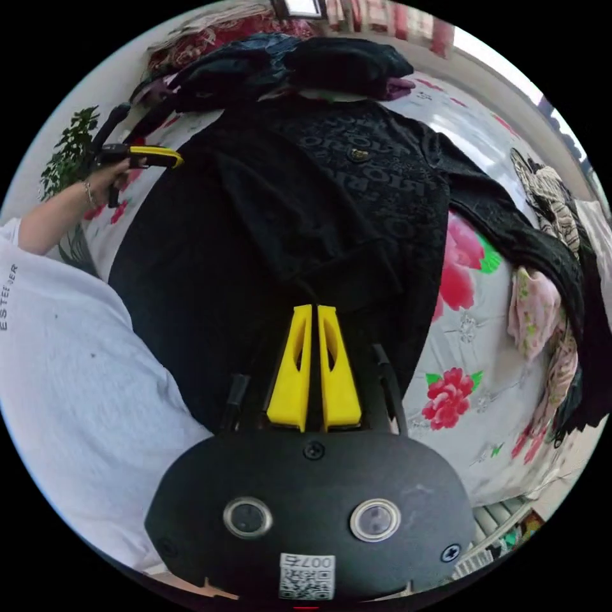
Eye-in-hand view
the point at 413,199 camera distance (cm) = 16.9
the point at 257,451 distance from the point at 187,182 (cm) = 35.6
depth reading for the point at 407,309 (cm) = 15.9
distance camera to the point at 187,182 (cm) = 21.0
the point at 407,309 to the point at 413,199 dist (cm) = 13.8
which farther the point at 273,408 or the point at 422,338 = point at 422,338
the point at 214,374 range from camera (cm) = 17.6
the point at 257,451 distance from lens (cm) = 4.3
